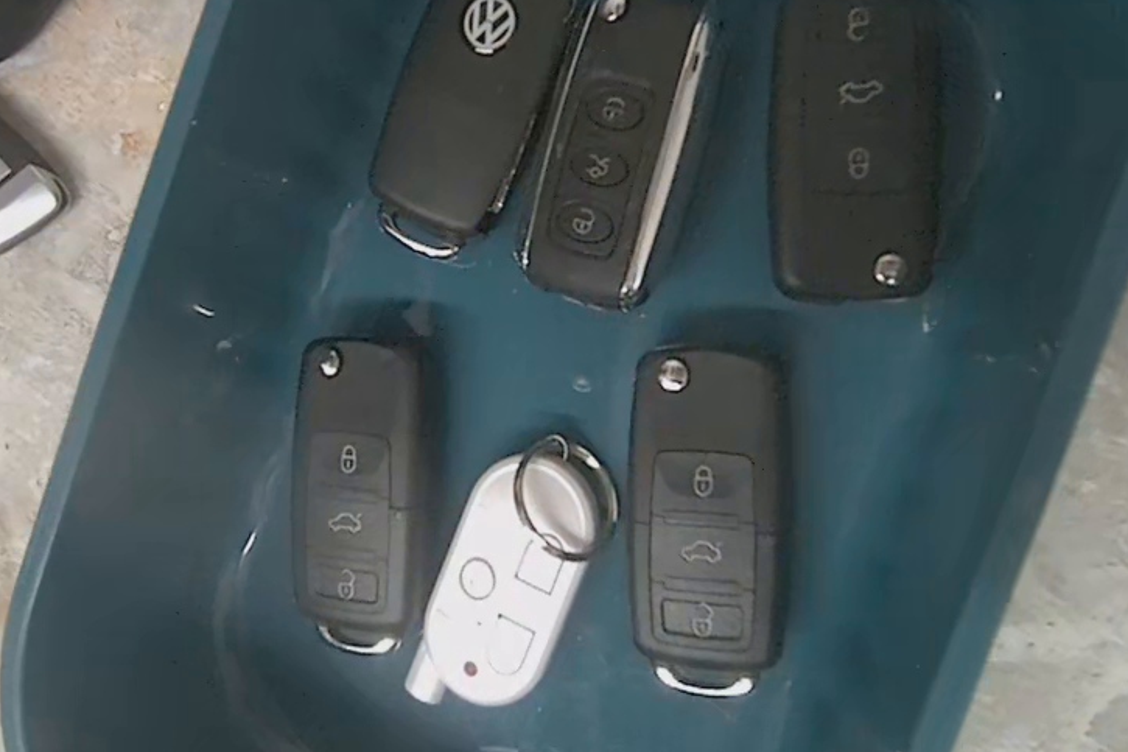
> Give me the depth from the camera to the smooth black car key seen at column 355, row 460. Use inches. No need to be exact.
10 inches.
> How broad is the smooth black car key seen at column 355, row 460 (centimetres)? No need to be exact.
3 centimetres.
